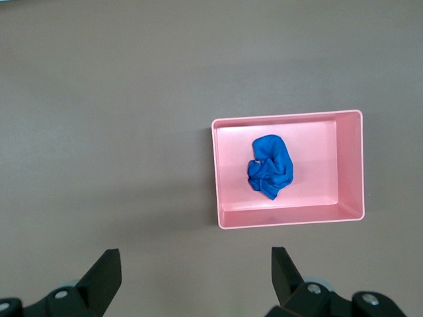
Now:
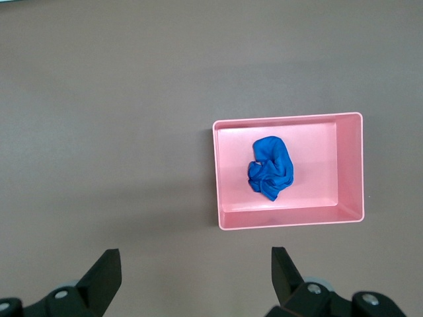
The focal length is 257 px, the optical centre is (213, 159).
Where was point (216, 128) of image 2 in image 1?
[215, 127]
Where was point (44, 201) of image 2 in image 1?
[43, 201]
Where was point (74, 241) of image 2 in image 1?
[73, 241]
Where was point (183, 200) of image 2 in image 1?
[182, 199]
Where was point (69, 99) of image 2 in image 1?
[67, 98]
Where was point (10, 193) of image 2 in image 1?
[9, 193]
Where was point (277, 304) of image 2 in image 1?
on the gripper
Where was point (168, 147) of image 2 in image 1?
[167, 146]
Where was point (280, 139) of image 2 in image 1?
[280, 137]
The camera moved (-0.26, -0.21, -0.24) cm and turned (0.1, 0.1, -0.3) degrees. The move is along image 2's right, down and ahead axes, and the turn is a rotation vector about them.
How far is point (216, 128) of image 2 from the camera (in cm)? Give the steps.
Match in image 1: (215, 127)
Lens distortion: small
Corrected for the turn = (215, 127) rotated by (-0.1, -0.1, 0.3) degrees = (215, 127)
Parallax in x = 215 − 216 = -1 px, too small to triangulate
Estimated depth ≈ 61.0 cm
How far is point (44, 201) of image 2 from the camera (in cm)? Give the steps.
Match in image 1: (43, 201)
Lens distortion: small
Corrected for the turn = (43, 201) rotated by (-0.1, -0.1, 0.3) degrees = (42, 201)
Parallax in x = 42 − 44 = -2 px, too small to triangulate
Estimated depth ≈ 66.5 cm
